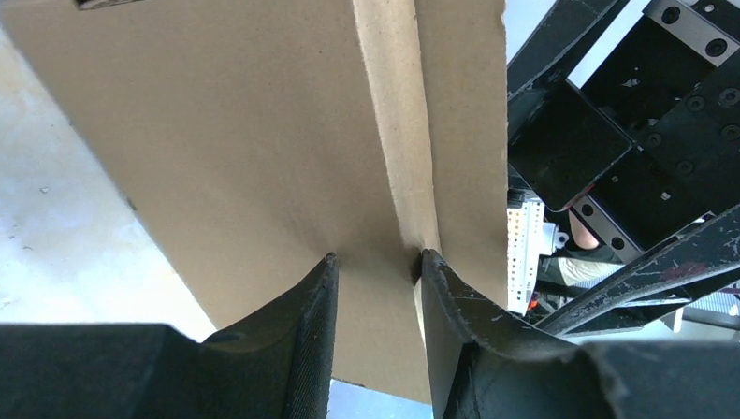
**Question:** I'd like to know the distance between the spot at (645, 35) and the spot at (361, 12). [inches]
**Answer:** 5.3 inches

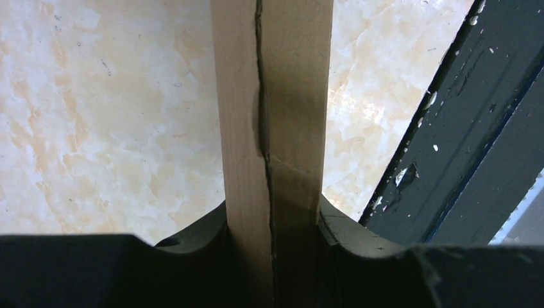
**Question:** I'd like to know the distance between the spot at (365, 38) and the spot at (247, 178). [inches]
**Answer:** 6.3 inches

